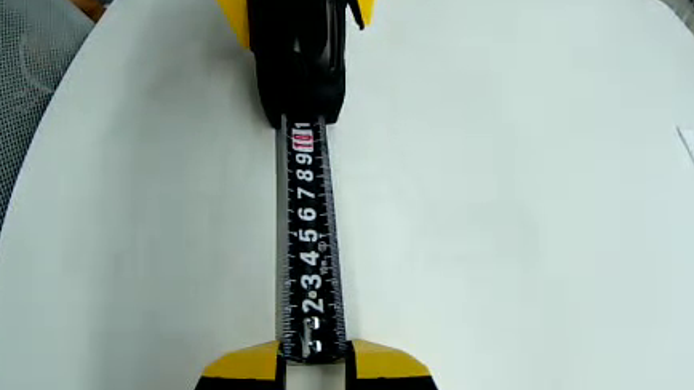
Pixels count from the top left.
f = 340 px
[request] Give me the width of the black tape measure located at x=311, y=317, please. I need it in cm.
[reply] 2.3
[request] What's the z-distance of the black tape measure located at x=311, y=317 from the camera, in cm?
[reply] 12.1
